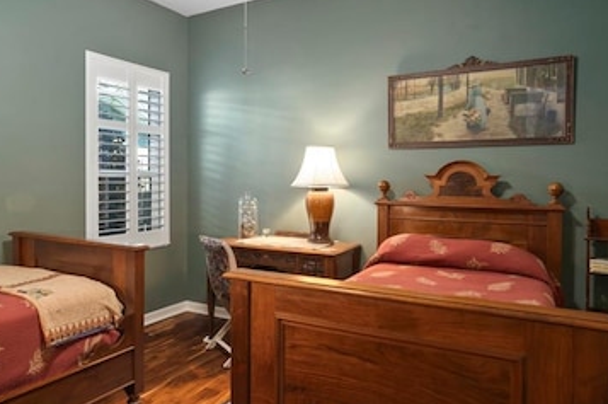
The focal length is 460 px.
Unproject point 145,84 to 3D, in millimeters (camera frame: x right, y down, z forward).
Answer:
(-1395, -1031, 3834)

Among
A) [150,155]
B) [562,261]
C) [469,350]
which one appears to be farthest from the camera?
[150,155]

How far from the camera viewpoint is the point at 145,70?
381 cm

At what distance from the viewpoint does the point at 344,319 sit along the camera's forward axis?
152 centimetres

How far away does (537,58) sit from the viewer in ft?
10.6

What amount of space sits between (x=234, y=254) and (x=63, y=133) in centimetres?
153

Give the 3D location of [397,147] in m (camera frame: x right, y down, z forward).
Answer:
(0.66, -0.41, 3.61)

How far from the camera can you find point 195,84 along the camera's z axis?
432cm

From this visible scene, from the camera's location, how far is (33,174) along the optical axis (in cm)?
292

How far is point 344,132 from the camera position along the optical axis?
3791mm

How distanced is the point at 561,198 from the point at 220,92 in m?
2.72

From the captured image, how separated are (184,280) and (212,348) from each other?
108 cm

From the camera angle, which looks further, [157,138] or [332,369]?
[157,138]

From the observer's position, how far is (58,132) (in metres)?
3.08

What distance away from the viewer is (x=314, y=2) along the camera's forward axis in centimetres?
383

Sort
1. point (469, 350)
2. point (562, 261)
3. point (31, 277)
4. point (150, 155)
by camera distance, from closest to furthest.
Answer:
point (469, 350) → point (31, 277) → point (562, 261) → point (150, 155)

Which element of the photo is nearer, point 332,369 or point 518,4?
point 332,369

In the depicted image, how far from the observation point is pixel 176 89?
4.18 metres

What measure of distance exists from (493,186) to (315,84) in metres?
1.52

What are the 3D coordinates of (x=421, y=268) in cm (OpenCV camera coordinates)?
(67, 39, 300)

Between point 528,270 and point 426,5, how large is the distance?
193cm

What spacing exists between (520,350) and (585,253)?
7.05 ft

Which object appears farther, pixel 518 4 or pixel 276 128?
pixel 276 128
